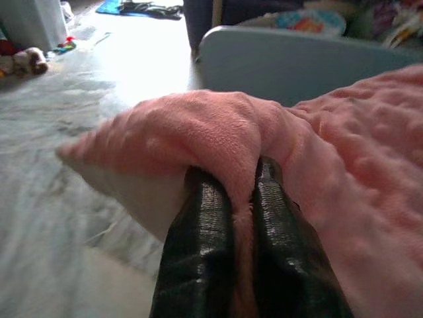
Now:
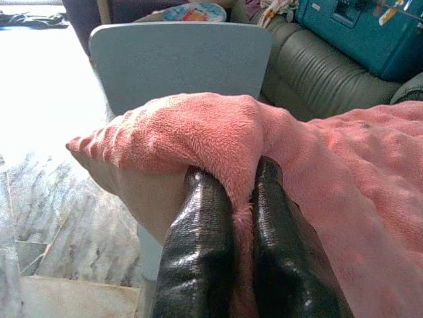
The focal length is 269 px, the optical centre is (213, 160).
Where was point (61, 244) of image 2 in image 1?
[123, 227]
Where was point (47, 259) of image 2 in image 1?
[109, 237]
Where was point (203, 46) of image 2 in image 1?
[329, 65]
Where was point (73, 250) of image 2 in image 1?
[131, 235]
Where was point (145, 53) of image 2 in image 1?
[258, 62]
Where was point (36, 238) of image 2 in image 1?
[105, 213]
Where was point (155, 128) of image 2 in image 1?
moved
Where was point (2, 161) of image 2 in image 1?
hidden
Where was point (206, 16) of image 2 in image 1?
[321, 27]
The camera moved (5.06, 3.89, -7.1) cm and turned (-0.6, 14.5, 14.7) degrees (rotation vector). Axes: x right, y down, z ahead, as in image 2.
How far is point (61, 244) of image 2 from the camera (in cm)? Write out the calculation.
In image 1: (123, 227)
Lens distortion: small
Without the rotation = (123, 227) rotated by (0.6, -14.5, -14.7) degrees = (63, 264)
Disparity in y = 264 - 244 = 20 px
Pixels from centre = 264 - 160 = 104 px
Depth = (focal length · move down - pixels from centre · move ahead) / disparity = (269 · 3.89 - 104 · (-7.1)) / 20 = (1046.41 - (-738.4)) / 20 = 1784.81 / 20 = 89.2 cm
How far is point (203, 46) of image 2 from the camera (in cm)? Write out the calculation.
In image 1: (329, 65)
Lens distortion: small
Without the rotation = (329, 65) rotated by (0.6, -14.5, -14.7) degrees = (230, 51)
Disparity in x = 230 - 203 = 27 px
Pixels from centre = 230 - 213 = 17 px
Depth = (focal length · move right - pixels from centre · move ahead) / disparity = (269 · 5.06 - 17 · (-7.1)) / 27 = (1361.14 - (-120.7)) / 27 = 1481.84 / 27 = 54.9 cm
